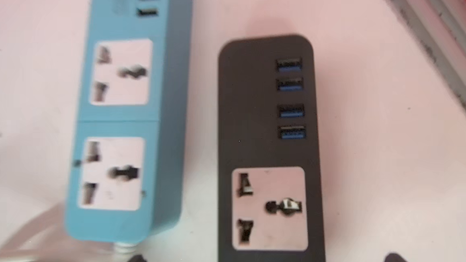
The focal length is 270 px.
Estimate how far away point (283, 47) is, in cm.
14.0
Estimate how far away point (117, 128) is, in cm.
14.8
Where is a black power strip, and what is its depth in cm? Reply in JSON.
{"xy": [266, 109], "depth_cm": 13.5}
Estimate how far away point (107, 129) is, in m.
0.15
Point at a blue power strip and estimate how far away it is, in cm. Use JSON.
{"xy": [129, 76], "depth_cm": 15.2}
